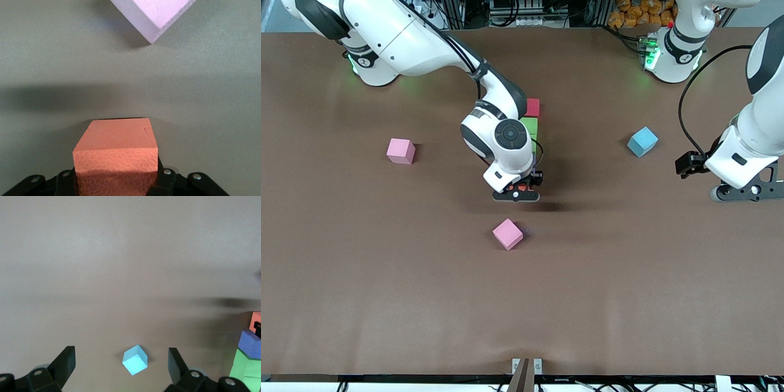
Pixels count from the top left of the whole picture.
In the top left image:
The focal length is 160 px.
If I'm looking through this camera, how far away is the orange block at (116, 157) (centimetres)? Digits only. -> 10.9
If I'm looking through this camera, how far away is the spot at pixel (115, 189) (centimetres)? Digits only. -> 11.4
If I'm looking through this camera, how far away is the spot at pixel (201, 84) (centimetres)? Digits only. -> 16.8
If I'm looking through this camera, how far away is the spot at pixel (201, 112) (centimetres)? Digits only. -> 17.3
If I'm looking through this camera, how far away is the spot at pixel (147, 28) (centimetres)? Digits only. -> 12.6
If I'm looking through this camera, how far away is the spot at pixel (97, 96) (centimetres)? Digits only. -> 17.3
